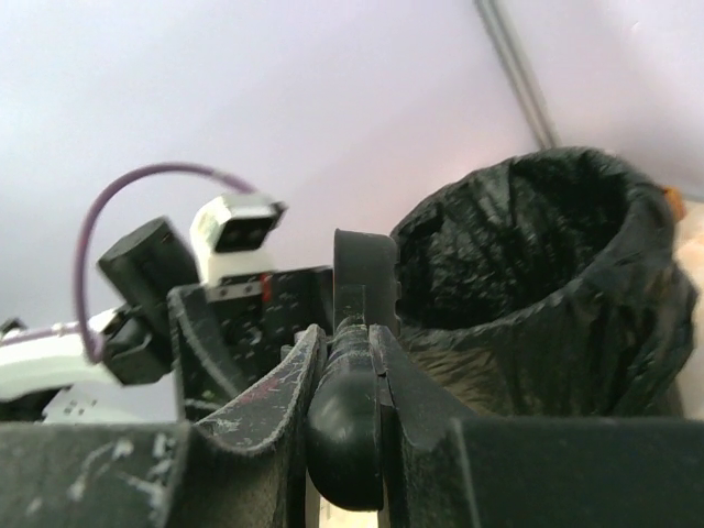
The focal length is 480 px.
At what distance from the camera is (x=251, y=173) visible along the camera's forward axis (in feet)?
2.65

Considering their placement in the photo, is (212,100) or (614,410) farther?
(212,100)

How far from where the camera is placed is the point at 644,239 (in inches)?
11.92

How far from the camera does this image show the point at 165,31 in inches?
27.84

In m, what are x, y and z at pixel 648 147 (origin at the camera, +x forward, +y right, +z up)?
(0.733, 0.468, 0.183)

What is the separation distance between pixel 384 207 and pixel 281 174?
20.3 cm

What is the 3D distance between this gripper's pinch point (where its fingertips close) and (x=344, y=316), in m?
0.03

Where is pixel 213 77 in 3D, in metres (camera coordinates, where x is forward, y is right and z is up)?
(0.745, -0.214, 0.290)

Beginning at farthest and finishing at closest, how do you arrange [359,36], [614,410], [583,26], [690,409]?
[359,36] > [583,26] > [690,409] > [614,410]

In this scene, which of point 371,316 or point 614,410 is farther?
point 614,410

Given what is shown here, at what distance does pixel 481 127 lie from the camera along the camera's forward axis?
2.952ft

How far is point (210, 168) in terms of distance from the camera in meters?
0.77

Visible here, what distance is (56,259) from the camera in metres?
0.76

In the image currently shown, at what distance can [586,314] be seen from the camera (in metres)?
0.29

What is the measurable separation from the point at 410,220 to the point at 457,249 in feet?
0.18

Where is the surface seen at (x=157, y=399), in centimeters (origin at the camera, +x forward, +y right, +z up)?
(83.5, -33.9, -23.7)

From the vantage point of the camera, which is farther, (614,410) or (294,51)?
(294,51)

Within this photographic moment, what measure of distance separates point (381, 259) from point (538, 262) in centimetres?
31.3

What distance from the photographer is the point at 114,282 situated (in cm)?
40.2

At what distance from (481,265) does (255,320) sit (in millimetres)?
244

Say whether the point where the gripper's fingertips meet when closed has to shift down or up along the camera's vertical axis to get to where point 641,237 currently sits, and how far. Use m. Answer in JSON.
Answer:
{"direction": "up", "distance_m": 0.039}

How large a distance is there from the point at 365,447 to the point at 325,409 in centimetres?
1.0

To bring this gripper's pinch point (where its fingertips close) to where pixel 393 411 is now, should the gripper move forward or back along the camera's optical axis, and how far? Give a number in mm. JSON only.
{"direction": "back", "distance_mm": 67}

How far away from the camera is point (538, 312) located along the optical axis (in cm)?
28.9

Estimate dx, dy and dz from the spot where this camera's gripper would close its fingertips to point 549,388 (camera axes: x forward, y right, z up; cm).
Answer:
(16.3, 13.1, -6.2)

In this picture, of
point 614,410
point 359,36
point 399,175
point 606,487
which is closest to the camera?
point 606,487

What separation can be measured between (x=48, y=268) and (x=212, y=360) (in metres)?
0.61
